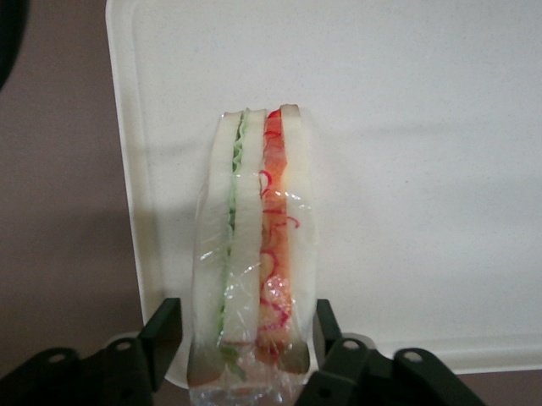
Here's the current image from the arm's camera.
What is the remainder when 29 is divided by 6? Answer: The remainder is 5.
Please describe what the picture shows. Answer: The picture shows a sandwich in clear plastic wrapping on a white tray, positioned between the black jaws of a gripper.
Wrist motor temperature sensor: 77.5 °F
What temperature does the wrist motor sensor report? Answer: 77.5 °F
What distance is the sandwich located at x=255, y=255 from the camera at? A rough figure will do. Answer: Looks like 145 mm.
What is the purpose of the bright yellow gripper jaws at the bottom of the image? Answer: The gripper jaws are black, not yellow.
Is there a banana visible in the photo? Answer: No, there is no banana visible in the photo.
